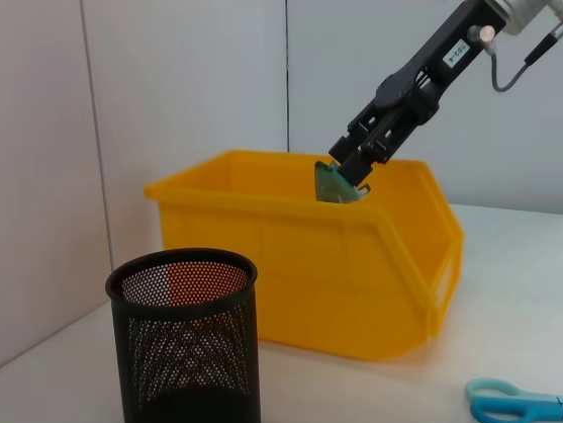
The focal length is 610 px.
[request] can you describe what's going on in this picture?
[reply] a black robot arm reaches down over a yellow-orange plastic bin, with something greenish at its tip. a black mesh cup stands in front of the bin, and a pair of blue scissors lies at the right edge. everything sits on a white surface with pale walls behind.
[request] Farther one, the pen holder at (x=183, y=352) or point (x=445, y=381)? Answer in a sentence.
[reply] Given the pen holder at (x=183, y=352) and point (x=445, y=381), the farther one from the lens is point (x=445, y=381).
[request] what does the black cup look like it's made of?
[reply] metal mesh
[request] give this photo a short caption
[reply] a robot arm reaching into a yellow bin beside a black mesh cup.
